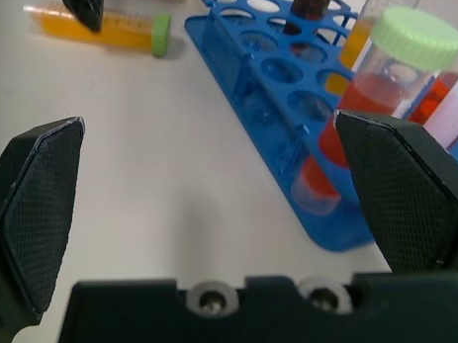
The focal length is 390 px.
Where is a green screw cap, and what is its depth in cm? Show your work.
Location: (421, 41)
Edges: (379, 20), (455, 58)
Apparent span = sqrt((455 - 379)^2 + (58 - 20)^2) = 85 px
Actual span: about 3.1 cm
Depth = focal length * actual span / apparent span = 390 * 3.1 / 85 = 14.2 cm
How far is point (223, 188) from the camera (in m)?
0.224
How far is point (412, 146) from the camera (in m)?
0.073
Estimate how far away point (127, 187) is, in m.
0.213
